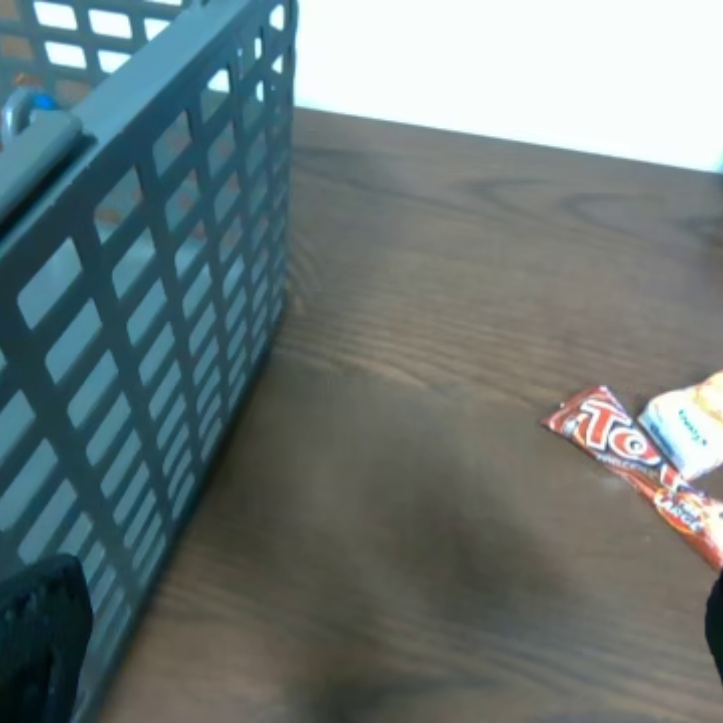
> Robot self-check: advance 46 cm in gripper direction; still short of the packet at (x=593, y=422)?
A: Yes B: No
B: No
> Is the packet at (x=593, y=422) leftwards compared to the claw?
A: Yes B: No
B: No
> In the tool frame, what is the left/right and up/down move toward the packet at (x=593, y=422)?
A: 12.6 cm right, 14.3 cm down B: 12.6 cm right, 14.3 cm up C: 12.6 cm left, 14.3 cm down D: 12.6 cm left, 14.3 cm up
A: 12.6 cm right, 14.3 cm down
